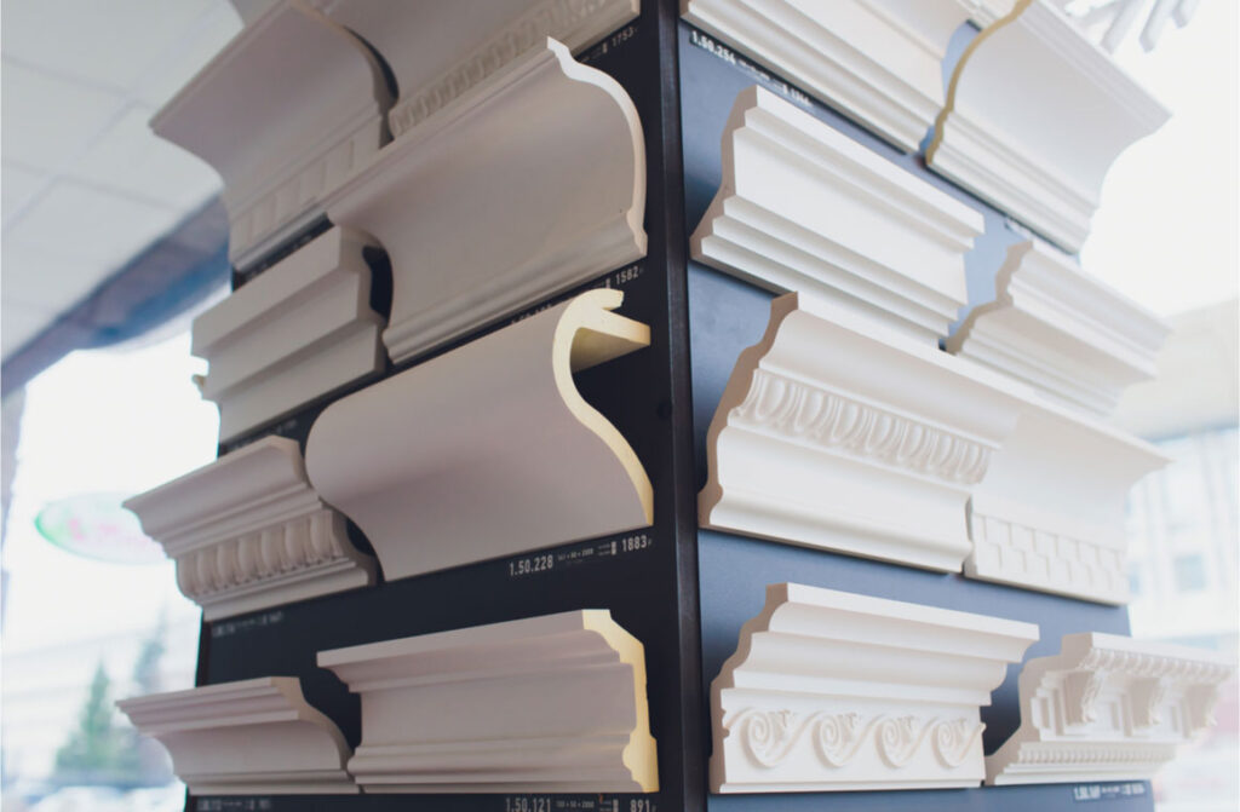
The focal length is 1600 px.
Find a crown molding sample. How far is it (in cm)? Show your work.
Position in the image: (487, 445)
Edge pixels: (331, 502), (649, 341)
Apparent size = √((649 - 331)² + (502 - 341)²) = 356 px
True size ≈ 28.0 cm
Distance = focal length × true size / apparent size = 1600 × 28.0 / 356 = 125.8 cm
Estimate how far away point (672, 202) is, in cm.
127.5
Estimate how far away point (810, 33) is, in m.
1.404
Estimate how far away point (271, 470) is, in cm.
152.5
